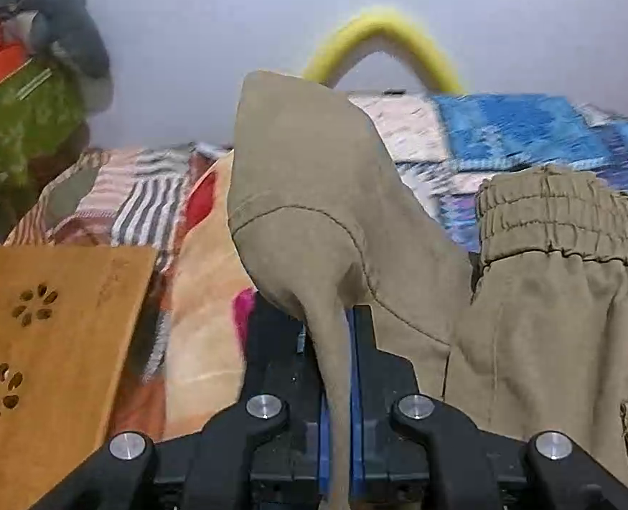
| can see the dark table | No |
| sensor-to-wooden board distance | 42 cm |
